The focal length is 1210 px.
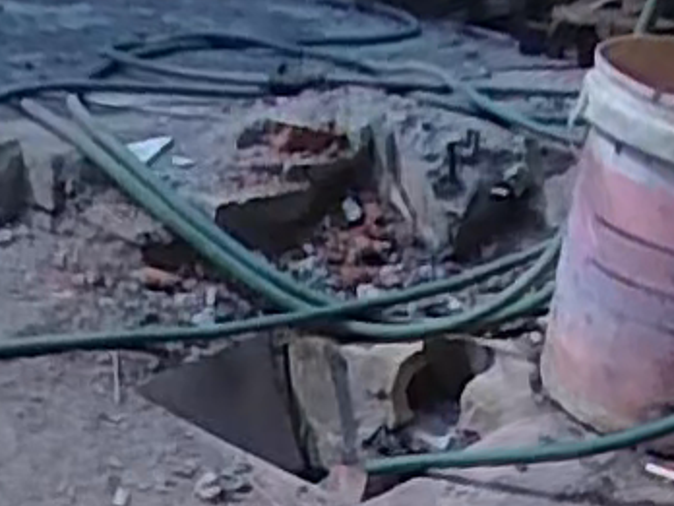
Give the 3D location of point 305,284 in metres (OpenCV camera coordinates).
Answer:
(-0.039, 0.038, 1.470)

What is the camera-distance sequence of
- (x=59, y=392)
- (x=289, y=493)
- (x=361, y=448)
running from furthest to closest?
(x=361, y=448)
(x=59, y=392)
(x=289, y=493)

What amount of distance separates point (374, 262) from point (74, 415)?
50.5 centimetres

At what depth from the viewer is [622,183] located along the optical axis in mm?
1157

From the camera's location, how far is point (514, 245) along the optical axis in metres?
1.605

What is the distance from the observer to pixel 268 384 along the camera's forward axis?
4.527 ft

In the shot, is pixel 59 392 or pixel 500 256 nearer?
pixel 59 392

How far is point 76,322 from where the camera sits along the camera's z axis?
1316 mm

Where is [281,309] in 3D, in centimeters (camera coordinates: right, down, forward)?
(-6.4, 6.6, 142.2)

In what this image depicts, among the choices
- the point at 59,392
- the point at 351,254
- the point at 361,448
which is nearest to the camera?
the point at 59,392

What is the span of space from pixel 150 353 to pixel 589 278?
470 millimetres

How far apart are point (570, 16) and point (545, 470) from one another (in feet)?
4.539

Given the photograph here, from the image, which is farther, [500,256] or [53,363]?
[500,256]

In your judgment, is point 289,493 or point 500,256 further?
point 500,256

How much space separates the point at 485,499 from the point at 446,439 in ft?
0.902

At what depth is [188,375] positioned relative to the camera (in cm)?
131.3

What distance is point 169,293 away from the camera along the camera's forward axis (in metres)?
1.398

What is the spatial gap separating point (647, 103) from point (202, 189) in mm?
605

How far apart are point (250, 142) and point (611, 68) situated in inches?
22.48

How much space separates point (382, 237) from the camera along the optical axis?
1.591 meters

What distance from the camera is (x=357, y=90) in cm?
174.2

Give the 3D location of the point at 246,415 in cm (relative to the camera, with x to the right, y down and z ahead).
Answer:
(-10.1, 18.3, 136.6)

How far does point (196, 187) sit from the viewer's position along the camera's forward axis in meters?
1.523
